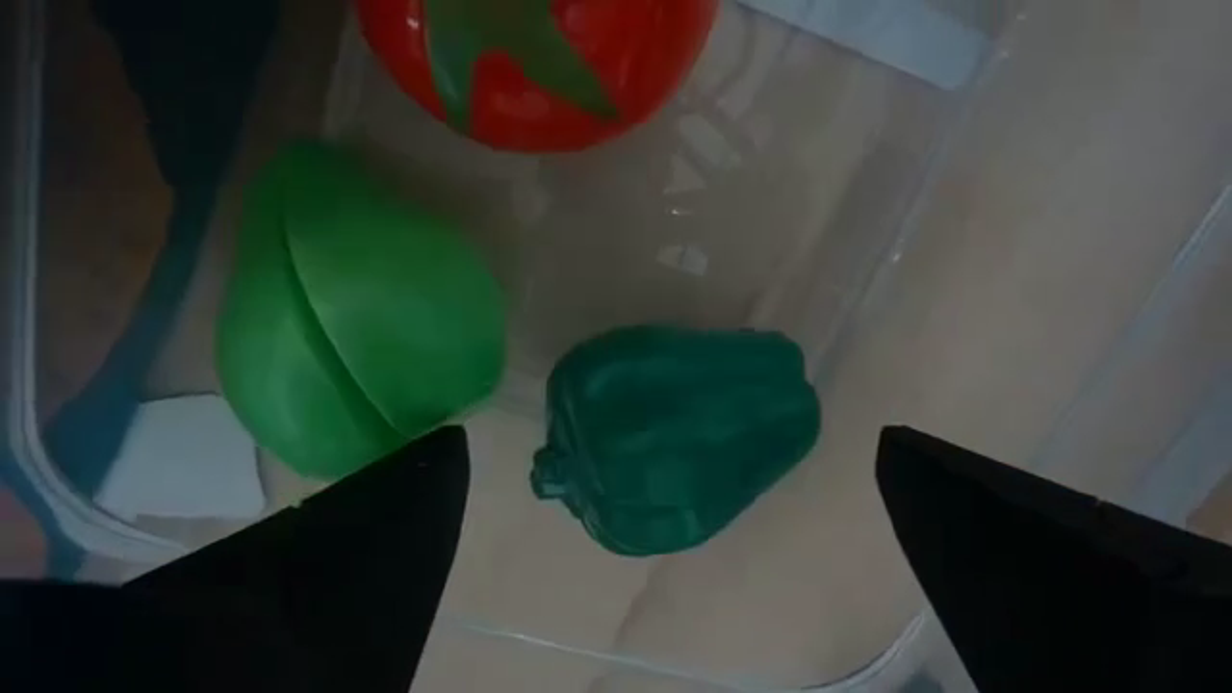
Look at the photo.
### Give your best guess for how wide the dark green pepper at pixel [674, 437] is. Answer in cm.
About 5.4 cm.

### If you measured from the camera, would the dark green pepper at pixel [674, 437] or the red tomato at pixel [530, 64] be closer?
The red tomato.

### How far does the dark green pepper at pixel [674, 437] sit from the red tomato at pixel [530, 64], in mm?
About 68 mm.

